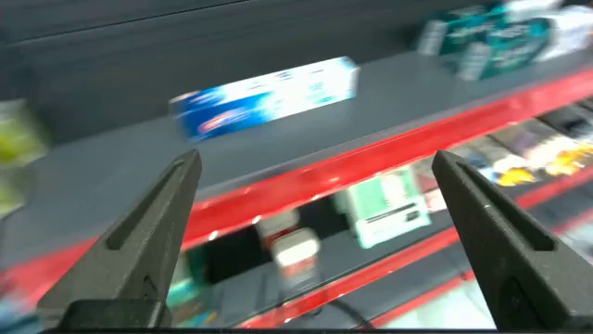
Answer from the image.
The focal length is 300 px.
Are the camera and the blue toothpaste box at [270, 93] separated by more than 0.7m? Answer: No.
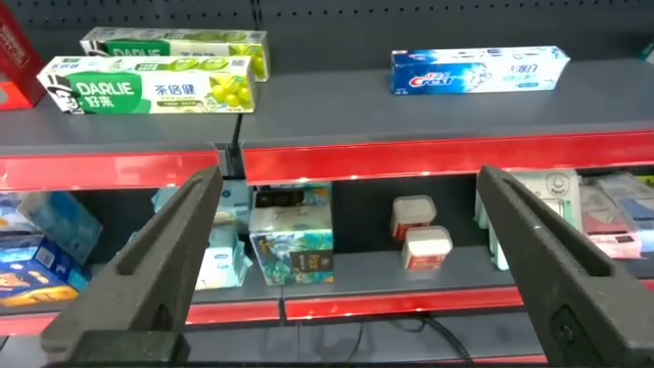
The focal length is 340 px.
Are the camera and pixel [317, 305] separated by more than 0.4m? Answer: Yes.
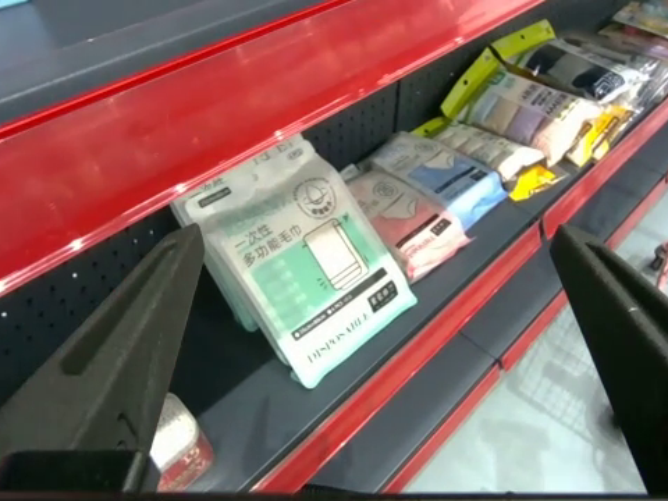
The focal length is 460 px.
Are the camera and pixel [497, 448] separated by more than 2m? Answer: No.
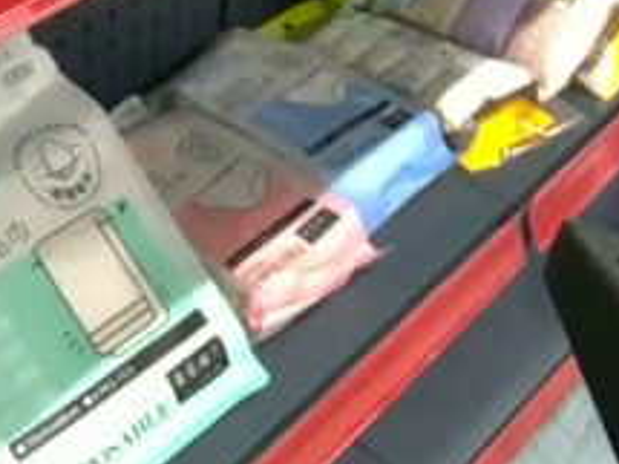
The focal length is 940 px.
Are the camera and the green-white pouch at [38, 318] separated by more than 0.8m? Answer: No.
